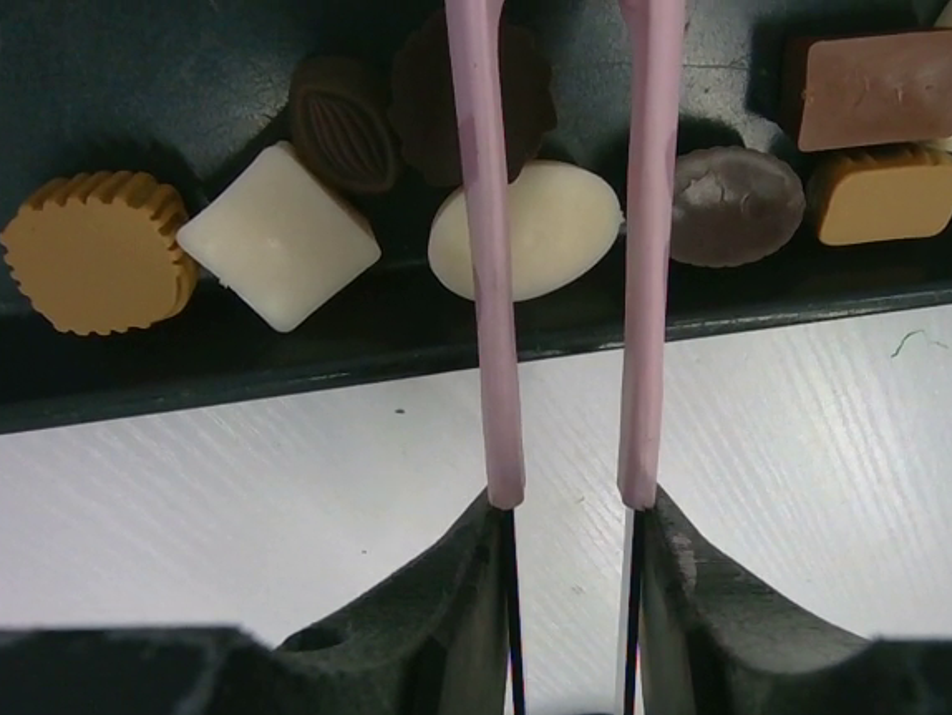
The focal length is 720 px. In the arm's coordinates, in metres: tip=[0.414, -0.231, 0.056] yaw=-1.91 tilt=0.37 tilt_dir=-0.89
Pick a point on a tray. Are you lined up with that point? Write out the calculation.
Tray: pixel (37, 88)
Spot straight below the gripper: (542, 382)
Offset right in the image ≈ -0.088 m
Offset up in the image ≈ 0.075 m
Image right, in the arm's axes = (cos(yaw), sin(yaw)) = (cos(-1.91), sin(-1.91)) = (-0.333, -0.943)
Image up, in the arm's axes = (-sin(yaw), cos(yaw)) = (0.943, -0.333)
Move = offset right × image right + offset up × image up = -0.088 × (-0.333, -0.943) + 0.075 × (0.943, -0.333) = (0.100, 0.058) m
Goal = tip + move = (0.414, -0.231) + (0.100, 0.058) = (0.514, -0.173) m
Distance to move = √(0.100² + 0.058²) = 0.116 m
Lined up (within 0.02 m)? 0.116 ≥ 0.02, so no
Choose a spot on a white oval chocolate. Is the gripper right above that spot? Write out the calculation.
White oval chocolate: pixel (564, 204)
Spot straight below the gripper: (542, 382)
Offset right in the image ≈ 0.004 m
Offset up in the image ≈ 0.052 m
Image right, in the arm's axes = (cos(yaw), sin(yaw)) = (cos(-1.91), sin(-1.91)) = (-0.333, -0.943)
Image up, in the arm's axes = (-sin(yaw), cos(yaw)) = (0.943, -0.333)
Move = offset right × image right + offset up × image up = 0.004 × (-0.333, -0.943) + 0.052 × (0.943, -0.333) = (0.048, -0.021) m
Goal = tip + move = (0.414, -0.231) + (0.048, -0.021) = (0.462, -0.252) m
Distance to move = √(0.048² + (-0.021)²) = 0.052 m
Lined up (within 0.02 m)? 0.052 ≥ 0.02, so no
